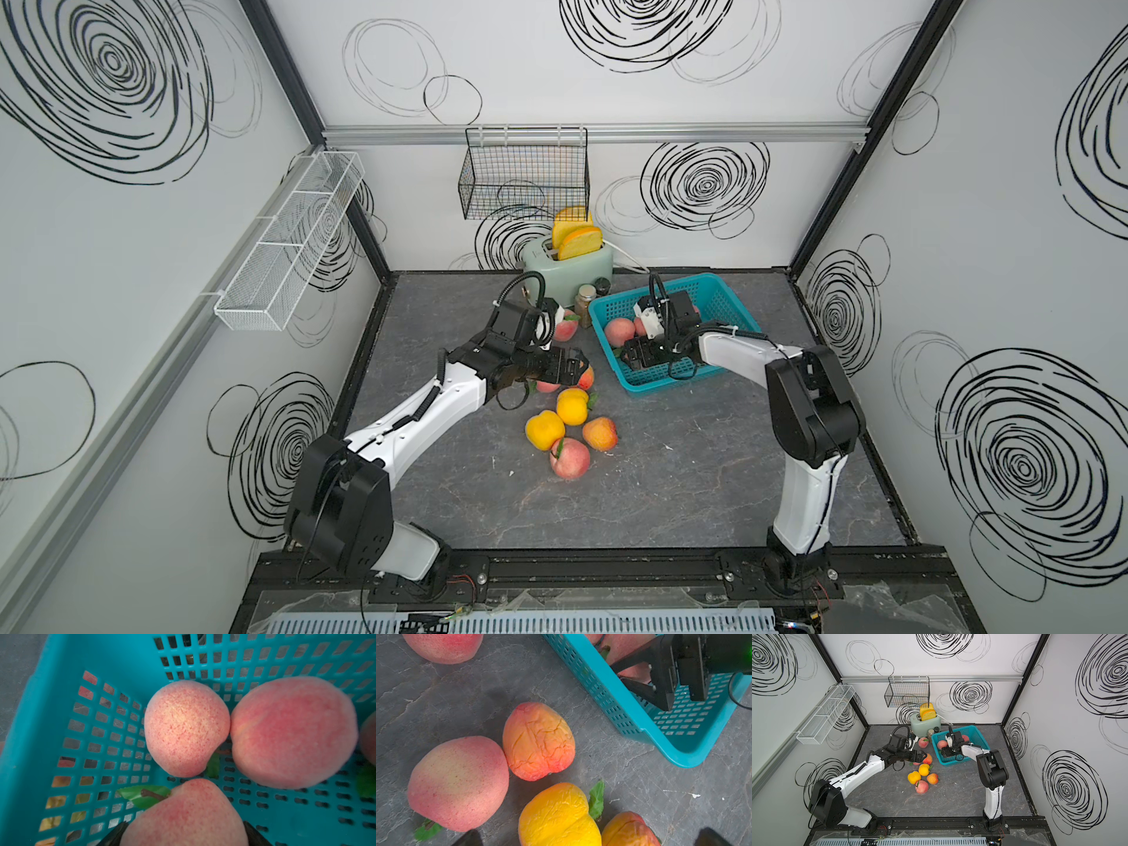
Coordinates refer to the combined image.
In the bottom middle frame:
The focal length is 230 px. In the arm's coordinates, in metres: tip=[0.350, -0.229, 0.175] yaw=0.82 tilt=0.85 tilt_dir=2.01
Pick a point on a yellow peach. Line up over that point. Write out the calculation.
Yellow peach: at (559, 835)
Going straight down, the gripper lands at: (539, 812)
Error right in the image ≈ 0.016 m
Error up in the image ≈ -0.015 m
Image right, in the arm's axes = (cos(yaw), sin(yaw)) = (cos(0.82), sin(0.82)) = (0.682, 0.731)
Image up, in the arm's axes = (-sin(yaw), cos(yaw)) = (-0.731, 0.682)
Move = error right × image right + error up × image up = 0.016 × (0.682, 0.731) + (-0.015) × (-0.731, 0.682) = (0.022, 0.001) m
New position = tip + move = (0.350, -0.229) + (0.022, 0.001) = (0.372, -0.228) m
Length of the move = √(0.022² + 0.001²) = 0.022 m
Lined up to begin with (within 0.02 m)? 0.022 ≥ 0.02, so no
